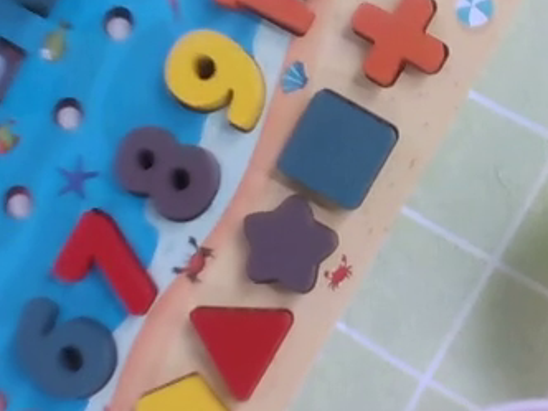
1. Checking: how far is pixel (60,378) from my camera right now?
398mm
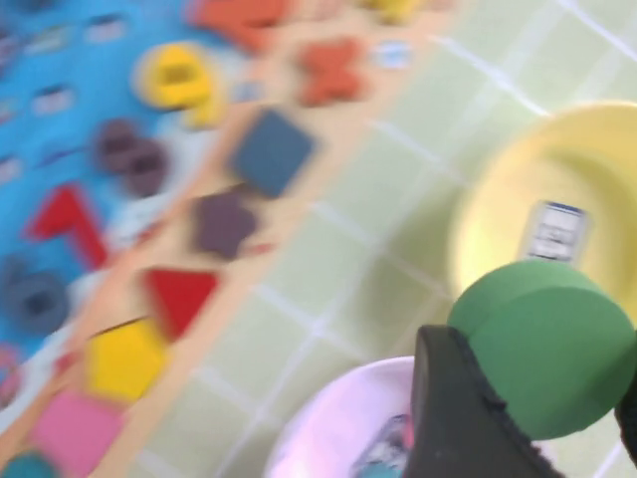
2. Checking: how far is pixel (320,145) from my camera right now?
309mm
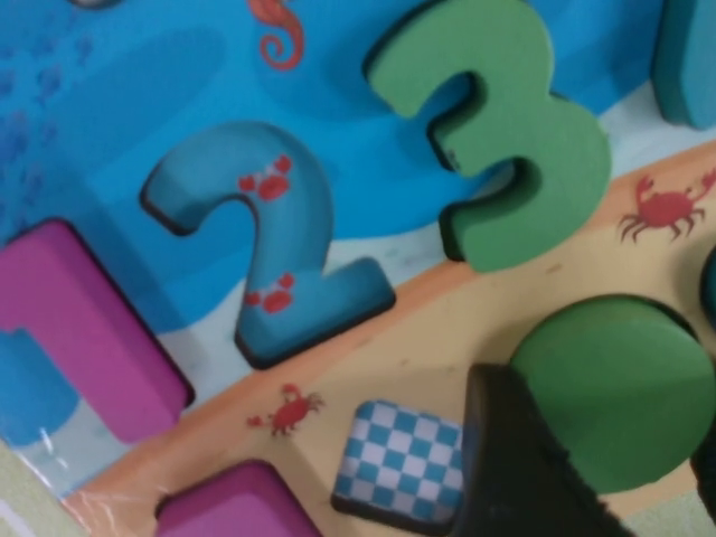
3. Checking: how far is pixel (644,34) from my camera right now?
95mm
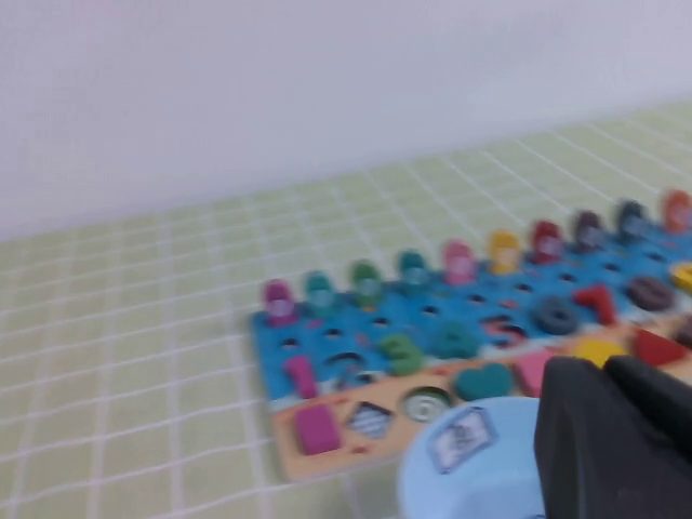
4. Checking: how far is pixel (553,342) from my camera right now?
465mm
